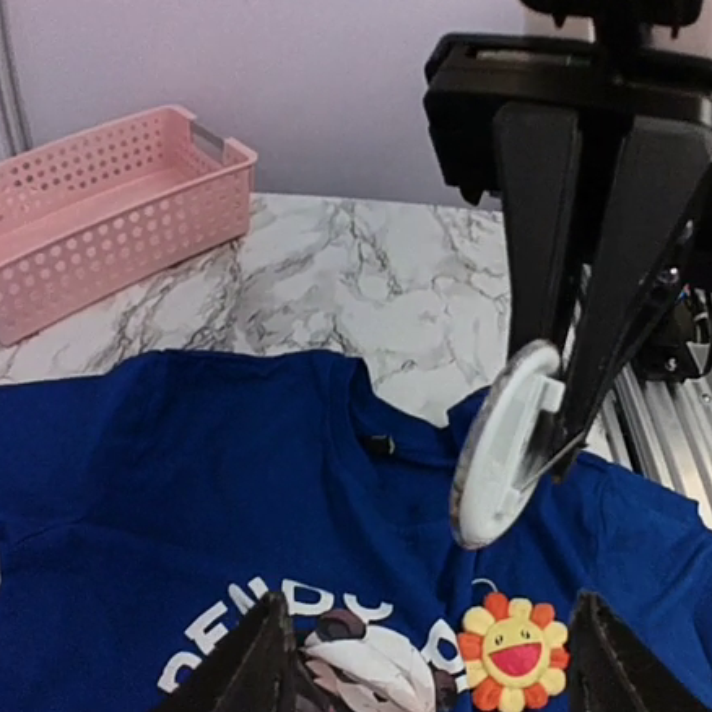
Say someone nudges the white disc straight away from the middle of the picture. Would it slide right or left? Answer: right
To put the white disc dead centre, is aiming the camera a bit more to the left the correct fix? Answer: no
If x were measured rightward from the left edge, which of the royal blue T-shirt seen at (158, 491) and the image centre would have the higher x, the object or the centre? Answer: the centre
